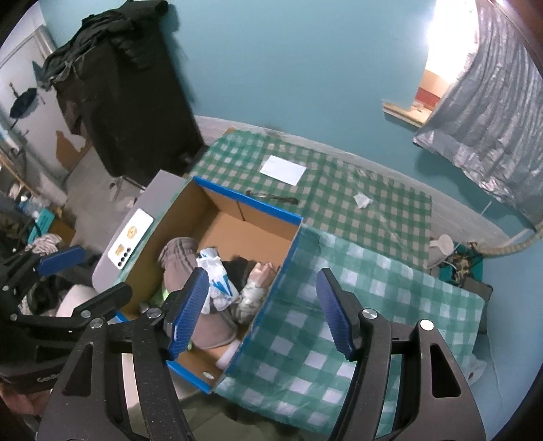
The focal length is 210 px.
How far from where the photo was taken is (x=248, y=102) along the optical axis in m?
0.898

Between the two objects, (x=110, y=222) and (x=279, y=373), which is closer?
(x=279, y=373)

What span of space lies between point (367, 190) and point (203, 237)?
73.3cm

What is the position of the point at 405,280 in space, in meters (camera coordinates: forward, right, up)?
(0.356, 0.301, -0.129)

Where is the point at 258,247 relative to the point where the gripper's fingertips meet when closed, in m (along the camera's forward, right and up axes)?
(0.294, -0.011, -0.021)

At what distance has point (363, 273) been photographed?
1.236 feet

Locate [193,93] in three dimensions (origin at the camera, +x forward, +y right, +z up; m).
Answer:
(0.971, -0.387, 0.703)

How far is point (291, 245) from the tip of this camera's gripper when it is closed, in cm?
17.9

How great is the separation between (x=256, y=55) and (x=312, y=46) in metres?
0.237

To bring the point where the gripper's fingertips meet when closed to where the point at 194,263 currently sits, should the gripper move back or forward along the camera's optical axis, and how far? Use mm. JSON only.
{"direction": "forward", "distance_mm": 222}

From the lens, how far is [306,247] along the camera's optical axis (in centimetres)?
41.6

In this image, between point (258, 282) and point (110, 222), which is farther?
point (110, 222)

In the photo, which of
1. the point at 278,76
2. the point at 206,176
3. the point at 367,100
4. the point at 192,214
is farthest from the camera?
the point at 206,176

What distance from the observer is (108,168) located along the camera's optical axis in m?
0.959

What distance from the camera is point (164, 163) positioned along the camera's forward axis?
43.64 inches

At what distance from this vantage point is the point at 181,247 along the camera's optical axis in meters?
0.357

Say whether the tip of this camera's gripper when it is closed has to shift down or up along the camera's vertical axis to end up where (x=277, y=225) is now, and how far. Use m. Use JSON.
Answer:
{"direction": "up", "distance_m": 0.026}

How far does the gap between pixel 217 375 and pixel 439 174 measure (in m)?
1.055

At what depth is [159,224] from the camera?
34.6 centimetres

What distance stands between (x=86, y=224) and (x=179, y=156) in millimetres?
1191

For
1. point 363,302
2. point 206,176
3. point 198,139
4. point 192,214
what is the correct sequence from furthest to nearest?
point 198,139
point 206,176
point 192,214
point 363,302

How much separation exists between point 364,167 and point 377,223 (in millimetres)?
280

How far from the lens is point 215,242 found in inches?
17.20

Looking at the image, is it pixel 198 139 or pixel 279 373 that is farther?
pixel 198 139

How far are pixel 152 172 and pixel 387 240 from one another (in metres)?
1.226

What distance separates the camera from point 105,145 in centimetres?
78.8

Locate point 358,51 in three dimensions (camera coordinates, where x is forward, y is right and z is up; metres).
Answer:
(0.464, 0.310, 0.547)
